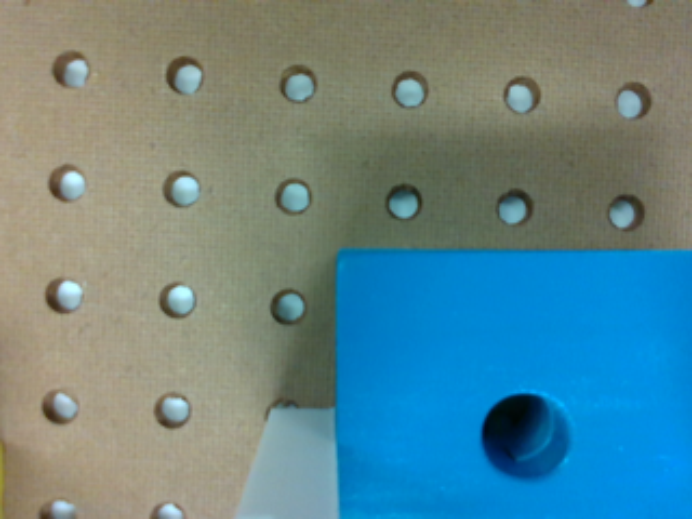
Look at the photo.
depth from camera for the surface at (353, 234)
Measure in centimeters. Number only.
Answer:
15.1
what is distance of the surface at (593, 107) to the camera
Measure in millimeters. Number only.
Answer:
151
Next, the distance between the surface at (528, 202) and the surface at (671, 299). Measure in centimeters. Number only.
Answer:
4.1
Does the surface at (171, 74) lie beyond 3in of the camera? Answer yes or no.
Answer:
Yes
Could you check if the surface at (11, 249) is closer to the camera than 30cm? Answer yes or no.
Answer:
Yes
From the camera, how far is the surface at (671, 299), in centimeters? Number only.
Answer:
12.1
